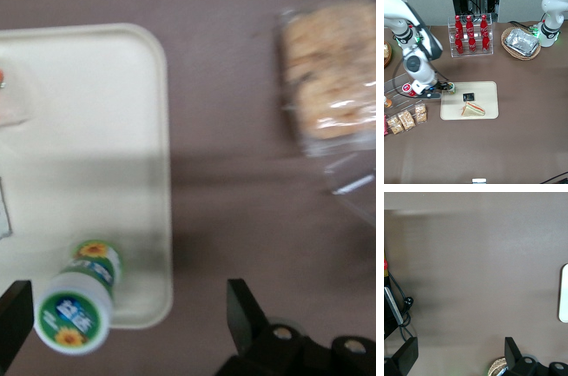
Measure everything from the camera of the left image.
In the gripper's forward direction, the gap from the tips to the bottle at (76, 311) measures 6.6 cm.
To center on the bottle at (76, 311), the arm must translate left.
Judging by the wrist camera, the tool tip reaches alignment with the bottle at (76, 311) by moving down.
